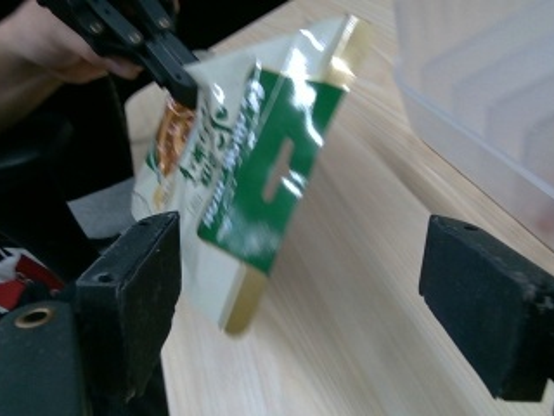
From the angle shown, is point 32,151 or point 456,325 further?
point 32,151

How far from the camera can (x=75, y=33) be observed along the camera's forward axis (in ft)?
0.850

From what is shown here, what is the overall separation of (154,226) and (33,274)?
1193 mm

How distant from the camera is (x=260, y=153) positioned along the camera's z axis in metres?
0.145

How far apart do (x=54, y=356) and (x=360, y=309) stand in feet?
0.564

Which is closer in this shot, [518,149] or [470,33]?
[518,149]

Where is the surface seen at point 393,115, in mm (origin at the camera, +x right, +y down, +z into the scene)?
(89, -71, 290)

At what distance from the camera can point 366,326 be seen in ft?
0.645

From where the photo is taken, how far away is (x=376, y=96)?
311mm

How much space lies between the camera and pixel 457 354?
17.4 cm

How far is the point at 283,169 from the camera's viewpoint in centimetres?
14.0

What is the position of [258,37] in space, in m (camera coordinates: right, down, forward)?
(-0.023, -0.213, 0.469)

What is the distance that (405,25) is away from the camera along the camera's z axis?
0.760ft

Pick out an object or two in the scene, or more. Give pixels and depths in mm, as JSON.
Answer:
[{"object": "pouch", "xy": [262, 156], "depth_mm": 145}]

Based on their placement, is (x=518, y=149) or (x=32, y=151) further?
(x=32, y=151)

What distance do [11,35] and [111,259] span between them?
1.026 feet

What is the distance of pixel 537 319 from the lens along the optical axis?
6.5 centimetres
